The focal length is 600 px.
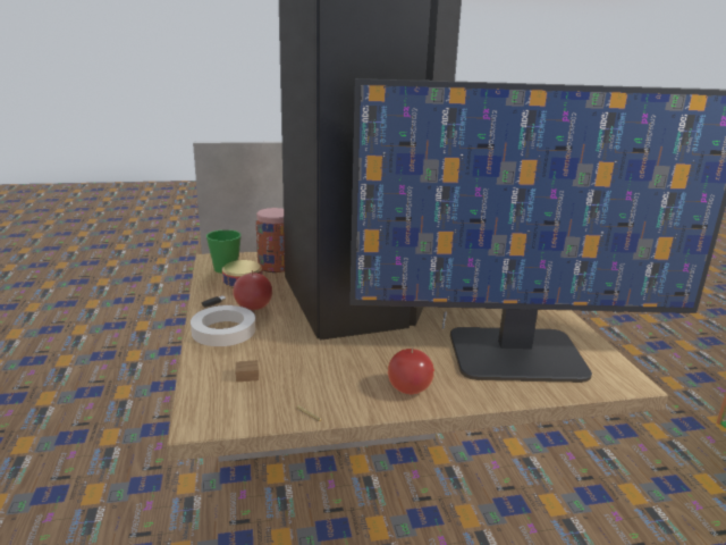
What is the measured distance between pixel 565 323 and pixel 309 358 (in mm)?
514

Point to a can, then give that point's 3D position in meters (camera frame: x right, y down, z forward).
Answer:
(238, 269), at (-0.267, -0.006, 1.291)

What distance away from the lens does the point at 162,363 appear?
267.7 centimetres

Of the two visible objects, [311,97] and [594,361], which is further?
[594,361]

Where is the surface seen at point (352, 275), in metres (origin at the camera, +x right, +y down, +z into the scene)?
(-0.018, 0.005, 0.996)

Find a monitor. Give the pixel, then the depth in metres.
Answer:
(533, 208), 0.952 metres

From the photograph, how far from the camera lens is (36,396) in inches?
95.39

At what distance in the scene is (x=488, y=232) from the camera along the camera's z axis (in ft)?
3.172

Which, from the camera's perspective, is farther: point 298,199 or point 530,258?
point 298,199

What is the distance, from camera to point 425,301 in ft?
3.329

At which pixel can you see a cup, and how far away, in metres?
(224, 249), 1.327 metres

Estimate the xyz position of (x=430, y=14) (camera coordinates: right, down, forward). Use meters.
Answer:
(0.105, -0.401, 0.935)

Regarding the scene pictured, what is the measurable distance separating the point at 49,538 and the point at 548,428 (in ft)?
5.714

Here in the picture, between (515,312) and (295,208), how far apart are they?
45.6cm

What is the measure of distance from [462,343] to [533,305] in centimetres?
14.3

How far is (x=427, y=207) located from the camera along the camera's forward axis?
950 millimetres

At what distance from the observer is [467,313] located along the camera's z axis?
3.954ft

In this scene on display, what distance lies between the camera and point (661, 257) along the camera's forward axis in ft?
3.230

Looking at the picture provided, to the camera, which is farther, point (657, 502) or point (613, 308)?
point (657, 502)

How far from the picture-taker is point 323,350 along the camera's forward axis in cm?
105.7
